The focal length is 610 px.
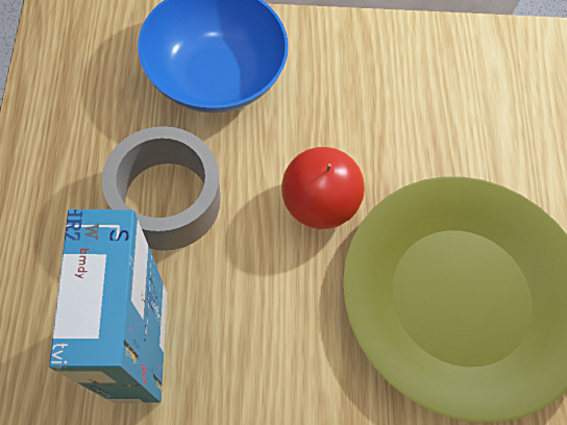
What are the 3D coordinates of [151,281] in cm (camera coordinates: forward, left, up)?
(44.0, 9.5, -5.0)

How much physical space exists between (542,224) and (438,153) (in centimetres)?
11.6

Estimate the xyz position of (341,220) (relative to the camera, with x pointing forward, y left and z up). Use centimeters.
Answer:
(52.9, -5.0, -0.7)

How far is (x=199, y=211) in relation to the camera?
0.52 metres

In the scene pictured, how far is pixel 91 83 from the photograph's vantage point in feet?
2.01

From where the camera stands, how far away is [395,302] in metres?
0.54

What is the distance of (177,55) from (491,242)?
0.36m

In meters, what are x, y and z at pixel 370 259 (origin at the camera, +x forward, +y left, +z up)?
(0.544, -0.077, -0.042)

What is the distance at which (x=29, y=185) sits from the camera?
56.5 centimetres

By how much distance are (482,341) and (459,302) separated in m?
0.04

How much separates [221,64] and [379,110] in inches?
6.58

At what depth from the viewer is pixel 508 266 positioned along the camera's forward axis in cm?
56.2

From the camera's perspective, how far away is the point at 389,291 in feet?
1.78

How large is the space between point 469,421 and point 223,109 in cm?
33.8

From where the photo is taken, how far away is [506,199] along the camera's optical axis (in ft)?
1.87

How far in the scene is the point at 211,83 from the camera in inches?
24.30

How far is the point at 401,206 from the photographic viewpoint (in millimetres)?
563

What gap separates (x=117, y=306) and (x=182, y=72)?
340 mm
